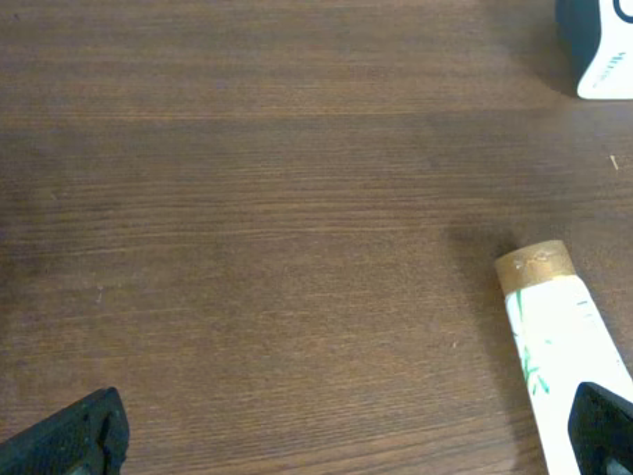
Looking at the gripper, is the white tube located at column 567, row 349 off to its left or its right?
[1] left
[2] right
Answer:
2
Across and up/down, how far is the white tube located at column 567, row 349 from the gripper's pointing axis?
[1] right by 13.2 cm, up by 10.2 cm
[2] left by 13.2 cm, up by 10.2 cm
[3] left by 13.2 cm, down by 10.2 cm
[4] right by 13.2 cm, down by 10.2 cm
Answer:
4
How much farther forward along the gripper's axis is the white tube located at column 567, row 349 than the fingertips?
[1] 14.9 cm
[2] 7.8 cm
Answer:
1
